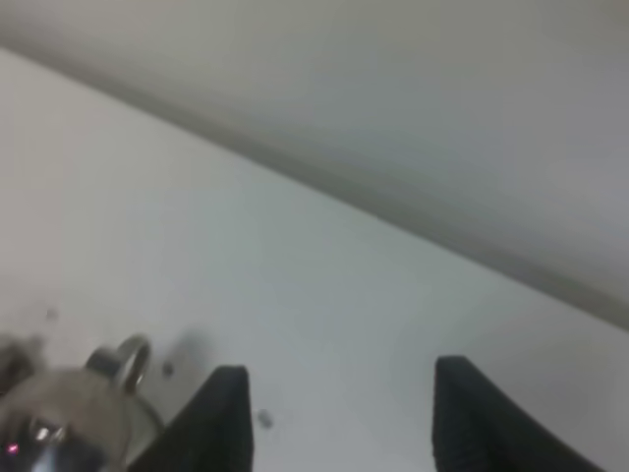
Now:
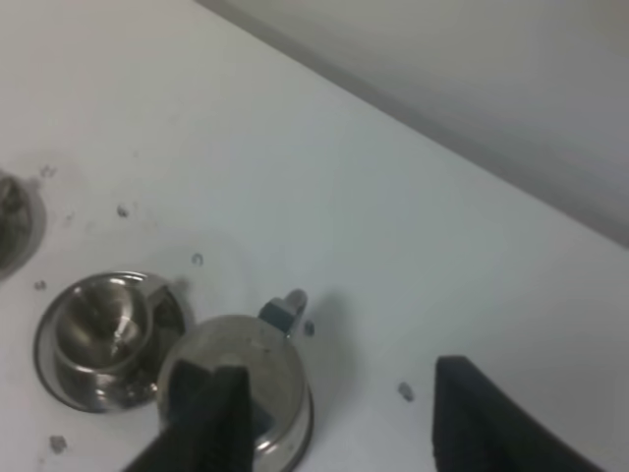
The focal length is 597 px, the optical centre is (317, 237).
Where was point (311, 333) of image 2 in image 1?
[169, 374]
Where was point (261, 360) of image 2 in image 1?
[86, 408]
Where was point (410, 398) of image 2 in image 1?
[269, 424]
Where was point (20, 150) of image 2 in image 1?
out of view
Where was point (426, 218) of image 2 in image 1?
[281, 248]
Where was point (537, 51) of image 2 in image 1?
[358, 84]
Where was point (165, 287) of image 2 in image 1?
[13, 348]
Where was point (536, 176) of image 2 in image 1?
[389, 197]
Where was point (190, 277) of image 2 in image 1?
[45, 335]
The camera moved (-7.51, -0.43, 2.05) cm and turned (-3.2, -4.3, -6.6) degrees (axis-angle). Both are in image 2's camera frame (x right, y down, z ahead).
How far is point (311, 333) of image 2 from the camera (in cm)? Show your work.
Match in image 1: (169, 374)
Lens distortion: small
Without the rotation = (169, 374) rotated by (3.2, 4.3, 6.6) degrees = (205, 323)
Shift in x = 205 - 311 = -106 px
Pixels from centre = 205 - 317 = -112 px
Depth = (focal length × move right - pixels from centre × move ahead) / shift = (597 × (-7.51) - (-112) × 2.05) / (-106) = (-4483.47 - (-229.6)) / (-106) = -4253.87 / (-106) = 40.1 cm
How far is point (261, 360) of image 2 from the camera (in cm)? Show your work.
Match in image 1: (86, 408)
Lens distortion: small
Without the rotation = (86, 408) rotated by (3.2, 4.3, 6.6) degrees = (123, 345)
Shift in x = 123 - 261 = -138 px
Pixels from centre = 123 - 317 = -194 px
Depth = (focal length × move right - pixels from centre × move ahead) / shift = (597 × (-7.51) - (-194) × 2.05) / (-138) = (-4483.47 - (-397.7)) / (-138) = -4085.77 / (-138) = 29.6 cm
